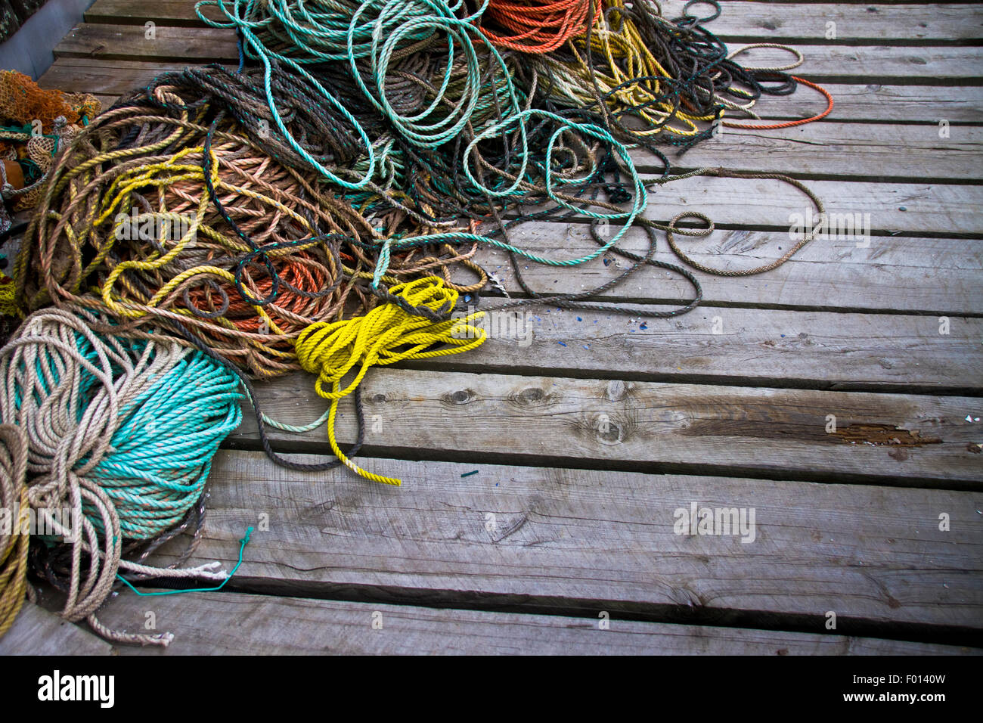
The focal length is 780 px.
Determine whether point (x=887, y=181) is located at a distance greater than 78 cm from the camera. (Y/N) Y.
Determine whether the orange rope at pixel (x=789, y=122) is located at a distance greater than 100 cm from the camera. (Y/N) Y.
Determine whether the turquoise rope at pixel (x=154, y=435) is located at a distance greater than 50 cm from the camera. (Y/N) Y.
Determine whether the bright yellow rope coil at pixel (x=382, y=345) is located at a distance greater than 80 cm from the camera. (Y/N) Y.
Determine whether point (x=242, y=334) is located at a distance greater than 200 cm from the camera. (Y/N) N.
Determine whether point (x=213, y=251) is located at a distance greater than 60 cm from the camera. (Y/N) Y.
